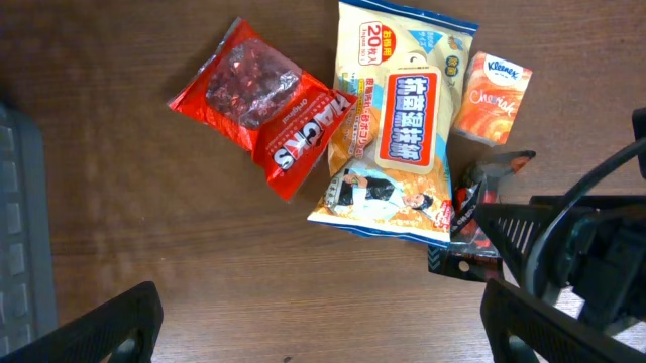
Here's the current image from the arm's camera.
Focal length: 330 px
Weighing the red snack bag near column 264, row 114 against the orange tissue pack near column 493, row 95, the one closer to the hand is the red snack bag.
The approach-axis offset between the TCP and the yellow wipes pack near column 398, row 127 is 21.3 centimetres.
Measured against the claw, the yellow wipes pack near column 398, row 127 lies right.
